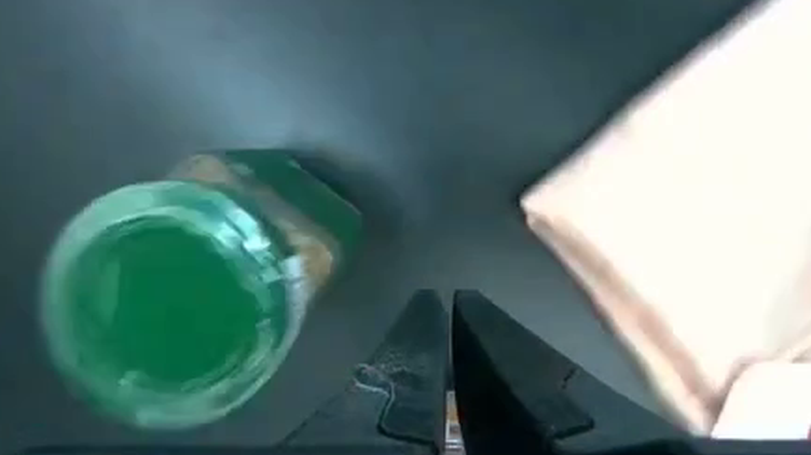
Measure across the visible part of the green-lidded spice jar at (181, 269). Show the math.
Physical span: about 4.4 cm
Edges: (91, 202), (288, 350)
Apparent span = sqrt((288 - 91)^2 + (350 - 202)^2) = 246 px
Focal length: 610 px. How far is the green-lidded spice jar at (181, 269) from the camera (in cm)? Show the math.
Distance = focal length * physical span / apparent span = 610 * 4.4 / 246 = 10.9 cm
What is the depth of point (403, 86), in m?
0.213
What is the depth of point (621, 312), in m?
0.214
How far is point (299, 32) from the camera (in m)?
0.213
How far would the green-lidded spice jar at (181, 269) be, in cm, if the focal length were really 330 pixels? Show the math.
Distance = focal length * physical span / apparent span = 330 * 4.4 / 246 = 5.9 cm
